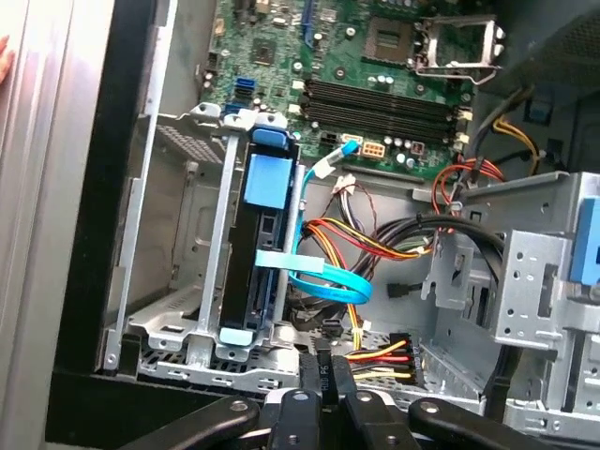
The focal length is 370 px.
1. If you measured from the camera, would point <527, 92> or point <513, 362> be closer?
point <513, 362>
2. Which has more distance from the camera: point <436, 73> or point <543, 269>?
point <436, 73>
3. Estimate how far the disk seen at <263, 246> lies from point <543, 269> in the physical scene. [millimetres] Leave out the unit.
151
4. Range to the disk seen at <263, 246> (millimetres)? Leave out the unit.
201
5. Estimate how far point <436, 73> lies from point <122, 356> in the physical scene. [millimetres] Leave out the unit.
340
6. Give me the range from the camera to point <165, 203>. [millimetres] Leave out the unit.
299
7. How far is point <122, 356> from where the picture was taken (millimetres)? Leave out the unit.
183
